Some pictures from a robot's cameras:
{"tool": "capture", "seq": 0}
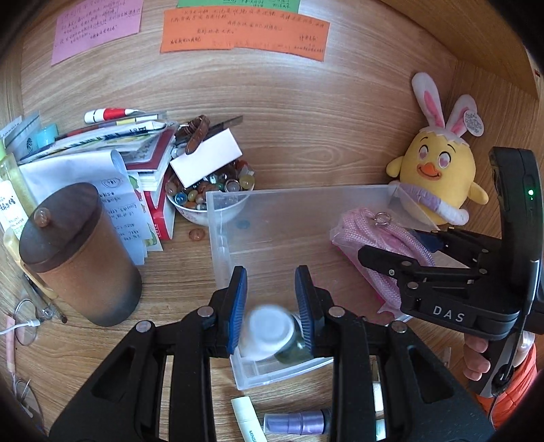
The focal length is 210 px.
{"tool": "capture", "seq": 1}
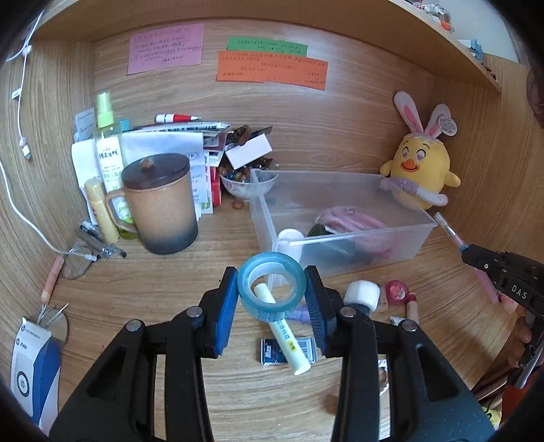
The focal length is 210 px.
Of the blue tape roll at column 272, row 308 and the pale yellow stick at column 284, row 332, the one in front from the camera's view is the blue tape roll.
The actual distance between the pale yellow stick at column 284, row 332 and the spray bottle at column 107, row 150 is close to 282 mm.
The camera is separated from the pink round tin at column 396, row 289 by 224 mm.
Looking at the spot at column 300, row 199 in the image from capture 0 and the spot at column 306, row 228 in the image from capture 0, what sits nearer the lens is the spot at column 300, row 199 in the image from capture 0.
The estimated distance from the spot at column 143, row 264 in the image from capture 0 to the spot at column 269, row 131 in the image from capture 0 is 238 mm.
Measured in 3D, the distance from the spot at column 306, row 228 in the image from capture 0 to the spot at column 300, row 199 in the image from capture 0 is 52 mm.
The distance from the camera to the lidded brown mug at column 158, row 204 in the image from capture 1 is 208 mm.
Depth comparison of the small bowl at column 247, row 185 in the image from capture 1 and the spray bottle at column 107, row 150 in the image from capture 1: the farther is the small bowl.
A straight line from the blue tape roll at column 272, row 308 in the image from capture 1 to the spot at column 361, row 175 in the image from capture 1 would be 322 mm long.
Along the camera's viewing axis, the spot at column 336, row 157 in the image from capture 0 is 332 mm out.
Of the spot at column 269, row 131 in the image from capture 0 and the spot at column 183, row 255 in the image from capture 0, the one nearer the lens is the spot at column 183, row 255 in the image from capture 0.
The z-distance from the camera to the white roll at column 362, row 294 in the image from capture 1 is 189 mm.
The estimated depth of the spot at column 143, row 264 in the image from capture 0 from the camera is 205 mm.
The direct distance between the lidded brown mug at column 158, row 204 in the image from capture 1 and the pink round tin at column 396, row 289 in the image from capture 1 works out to 306 mm.
